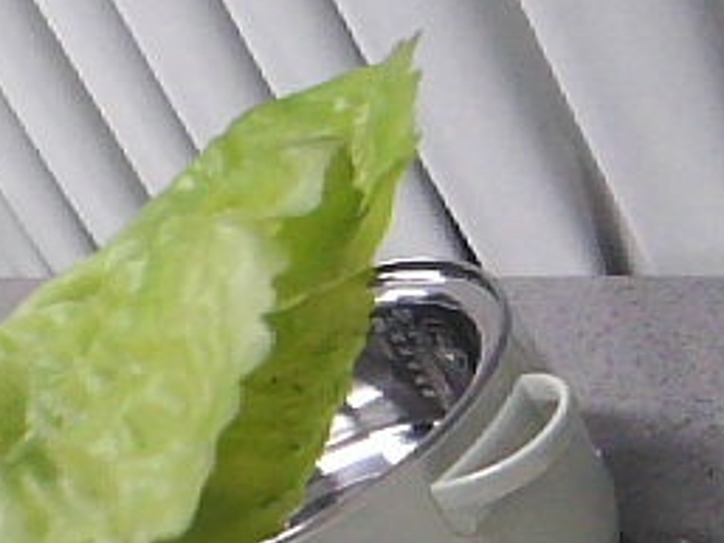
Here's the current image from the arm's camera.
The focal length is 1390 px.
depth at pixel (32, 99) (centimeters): 128.7
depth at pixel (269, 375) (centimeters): 19.5
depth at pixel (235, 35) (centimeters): 104.7
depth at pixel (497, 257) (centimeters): 96.3
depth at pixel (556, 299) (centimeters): 90.0
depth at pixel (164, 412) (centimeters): 15.0
